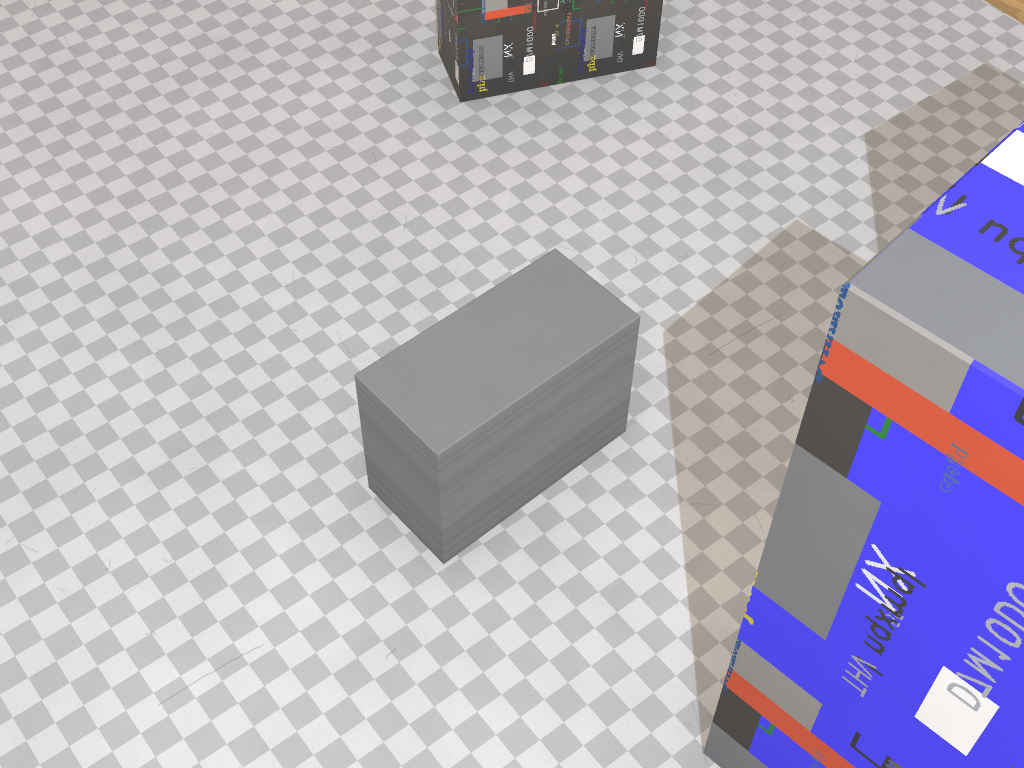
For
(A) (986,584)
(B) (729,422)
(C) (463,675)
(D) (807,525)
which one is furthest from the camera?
(B) (729,422)

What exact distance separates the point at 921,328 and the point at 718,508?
22.8 cm

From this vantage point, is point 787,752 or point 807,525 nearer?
point 807,525

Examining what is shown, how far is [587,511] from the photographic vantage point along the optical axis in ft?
1.484

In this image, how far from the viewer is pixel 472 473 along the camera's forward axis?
1.353 feet

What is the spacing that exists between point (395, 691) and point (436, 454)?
7.8 centimetres

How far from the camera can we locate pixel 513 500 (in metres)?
0.444

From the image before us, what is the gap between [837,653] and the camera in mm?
312

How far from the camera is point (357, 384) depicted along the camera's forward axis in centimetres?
41.1

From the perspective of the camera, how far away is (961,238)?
246 mm

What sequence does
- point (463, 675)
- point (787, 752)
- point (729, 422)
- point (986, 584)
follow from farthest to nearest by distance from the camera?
point (729, 422) → point (463, 675) → point (787, 752) → point (986, 584)

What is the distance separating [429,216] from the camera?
0.542 metres

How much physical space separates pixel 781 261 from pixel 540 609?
0.185m

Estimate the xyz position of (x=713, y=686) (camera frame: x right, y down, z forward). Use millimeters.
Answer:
(63, 94, 412)

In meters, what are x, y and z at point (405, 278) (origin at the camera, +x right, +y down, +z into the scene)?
(-0.042, -0.041, 0.520)

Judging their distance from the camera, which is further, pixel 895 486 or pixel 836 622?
pixel 836 622

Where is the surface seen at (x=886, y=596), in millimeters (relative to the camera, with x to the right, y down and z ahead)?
(80, 46, 284)

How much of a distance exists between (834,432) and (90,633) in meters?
0.262

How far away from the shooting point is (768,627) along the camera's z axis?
12.89 inches

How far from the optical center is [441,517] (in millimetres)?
416

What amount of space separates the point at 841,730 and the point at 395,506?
6.79 inches

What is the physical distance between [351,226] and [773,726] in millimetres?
275
